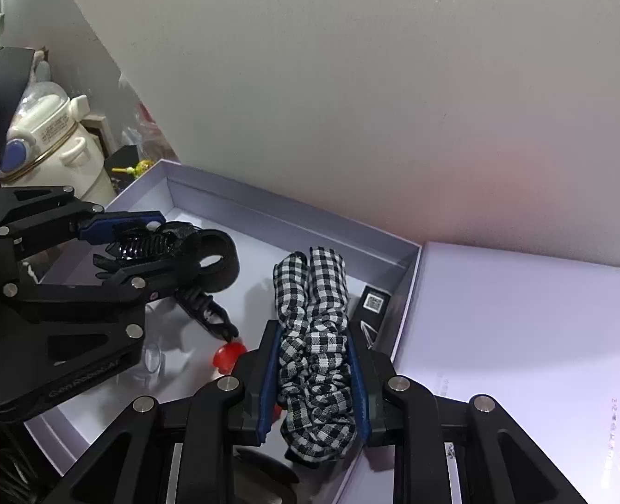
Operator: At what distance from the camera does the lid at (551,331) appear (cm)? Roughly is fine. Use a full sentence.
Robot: The distance from the camera to the lid at (551,331) is 10 centimeters.
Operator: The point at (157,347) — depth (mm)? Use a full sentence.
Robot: The camera is separated from the point at (157,347) by 170 millimeters.
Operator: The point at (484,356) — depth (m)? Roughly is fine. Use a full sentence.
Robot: The point at (484,356) lies at roughly 0.11 meters from the camera.
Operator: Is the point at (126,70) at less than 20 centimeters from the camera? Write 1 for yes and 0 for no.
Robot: 1
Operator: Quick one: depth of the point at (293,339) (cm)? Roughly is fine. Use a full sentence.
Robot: Looking through the camera, the point at (293,339) is about 10 centimeters away.
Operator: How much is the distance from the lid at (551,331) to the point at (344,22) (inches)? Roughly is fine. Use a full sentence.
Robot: The straight-line distance between the lid at (551,331) and the point at (344,22) is 6 inches.
